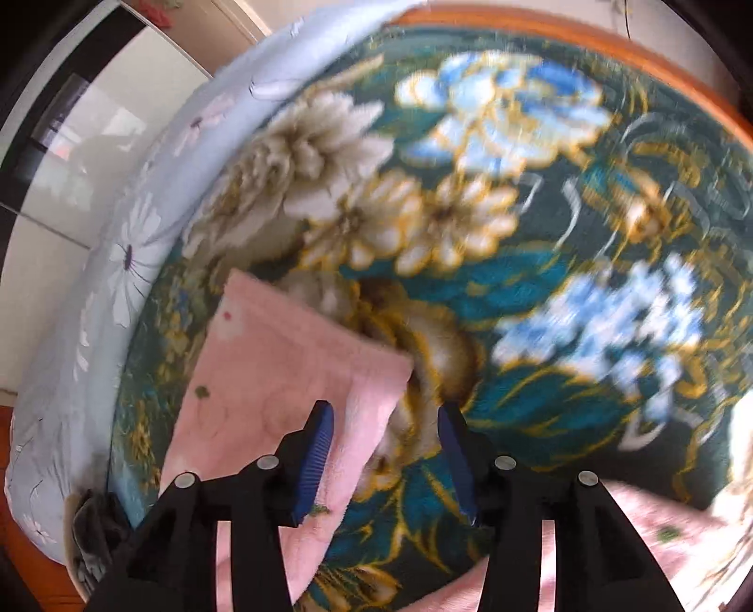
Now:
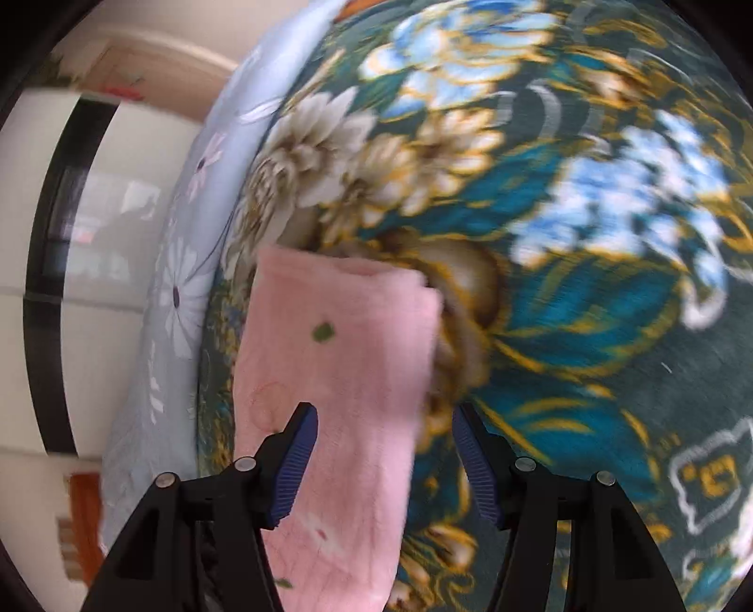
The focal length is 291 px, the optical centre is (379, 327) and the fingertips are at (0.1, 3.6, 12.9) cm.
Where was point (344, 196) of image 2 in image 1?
[336, 221]
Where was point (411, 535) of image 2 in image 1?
[338, 569]
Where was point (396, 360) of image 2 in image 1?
[356, 419]
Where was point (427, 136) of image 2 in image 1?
[444, 195]
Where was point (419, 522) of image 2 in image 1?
[347, 559]
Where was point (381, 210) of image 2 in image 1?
[372, 254]
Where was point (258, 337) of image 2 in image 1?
[215, 347]
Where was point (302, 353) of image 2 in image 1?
[259, 378]
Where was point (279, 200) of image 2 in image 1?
[264, 194]
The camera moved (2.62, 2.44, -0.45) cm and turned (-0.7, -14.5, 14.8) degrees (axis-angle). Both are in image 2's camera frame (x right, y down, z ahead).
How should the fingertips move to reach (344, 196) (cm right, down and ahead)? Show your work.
In image 1: (336, 221)
Lens distortion: small
Corrected for the turn = (336, 221) rotated by (0.7, 14.5, -14.8) degrees = (383, 224)
Shift in x = 383 - 344 = 39 px
Pixels from centre = 383 - 379 = 4 px
Depth = (focal length * move right - pixels from centre * move ahead) / shift = (291 * 2.62 - 4 * (-0.45)) / 39 = (762.42 - (-1.8)) / 39 = 764.22 / 39 = 19.6 cm
Right of the camera: about -2.6 cm
Down from the camera: about -9.6 cm
From the fingertips = (right, down, depth) - fingertips = (-2.6, -9.6, 19.6) - (0.1, 3.6, 12.9) = (-2.7, -13.2, 6.7) cm
Between the fingers? no
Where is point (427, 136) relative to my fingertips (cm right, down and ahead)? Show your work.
In image 1: (444, 195)
Lens distortion: too large to triangulate
Depth by eye: about 15.3 cm
Right of the camera: about 3.0 cm
Down from the camera: about -12.1 cm
From the fingertips = (right, down, depth) - fingertips = (3.0, -12.1, 15.3) - (0.1, 3.6, 12.9) = (2.9, -15.7, 2.4) cm
Between the fingers? no
